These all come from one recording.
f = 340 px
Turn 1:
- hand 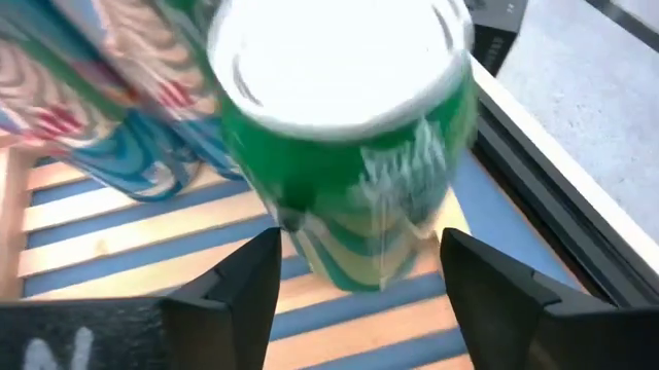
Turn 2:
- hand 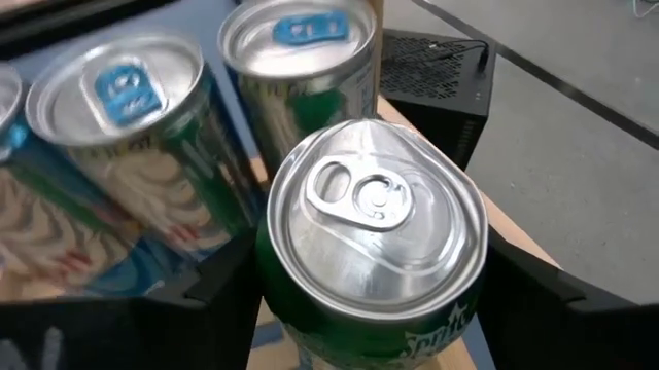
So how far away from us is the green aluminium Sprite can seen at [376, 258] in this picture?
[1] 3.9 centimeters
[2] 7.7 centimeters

2

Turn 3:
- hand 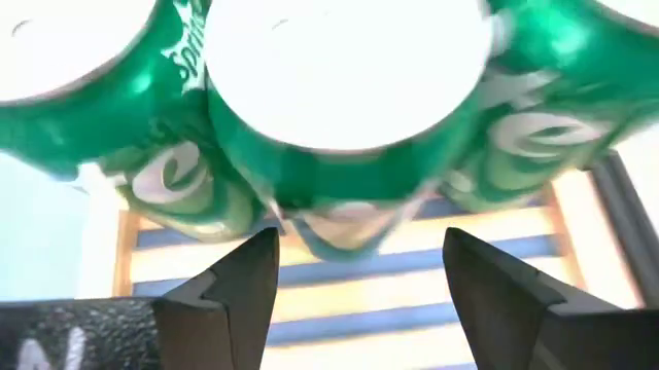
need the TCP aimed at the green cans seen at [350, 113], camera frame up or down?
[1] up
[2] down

1

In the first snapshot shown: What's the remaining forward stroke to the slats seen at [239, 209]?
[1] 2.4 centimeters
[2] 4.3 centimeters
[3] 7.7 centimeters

3

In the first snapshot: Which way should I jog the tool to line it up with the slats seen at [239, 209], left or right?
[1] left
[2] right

1

